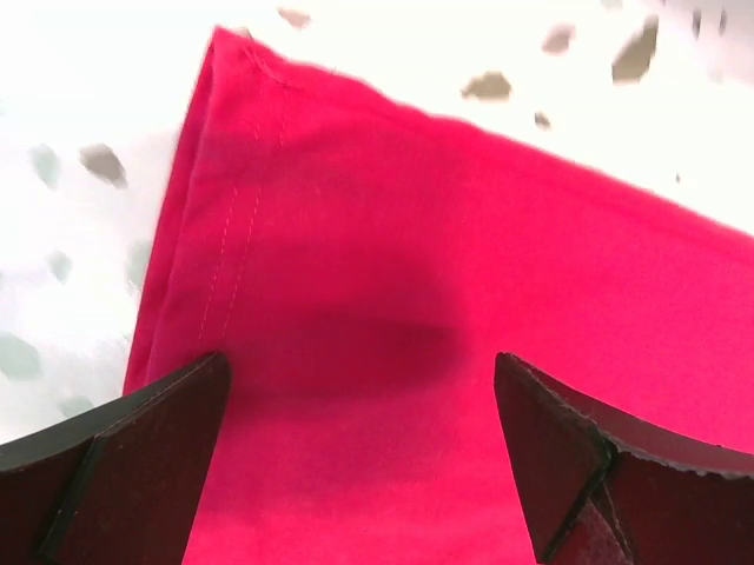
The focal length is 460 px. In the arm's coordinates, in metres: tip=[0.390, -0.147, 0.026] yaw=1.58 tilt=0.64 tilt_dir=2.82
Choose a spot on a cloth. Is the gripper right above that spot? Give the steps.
Cloth: at (357, 244)
Going straight down, the gripper lands at: (352, 348)
Error right in the picture ~ 0.002 m
Error up in the picture ~ 0.036 m
Picture right, in the arm's axes = (cos(yaw), sin(yaw)) = (cos(1.58), sin(1.58)) = (-0.009, 1.000)
Picture up, in the arm's axes = (-sin(yaw), cos(yaw)) = (-1.000, -0.009)
Move = error right * picture right + error up * picture up = 0.002 * (-0.009, 1.000) + 0.036 * (-1.000, -0.009) = (-0.036, 0.002) m
Goal = tip + move = (0.390, -0.147) + (-0.036, 0.002) = (0.354, -0.145) m
Length of the move = sqrt((-0.036)**2 + 0.002**2) = 0.036 m
Lined up (within 0.02 m)? 0.036 >= 0.02, so no
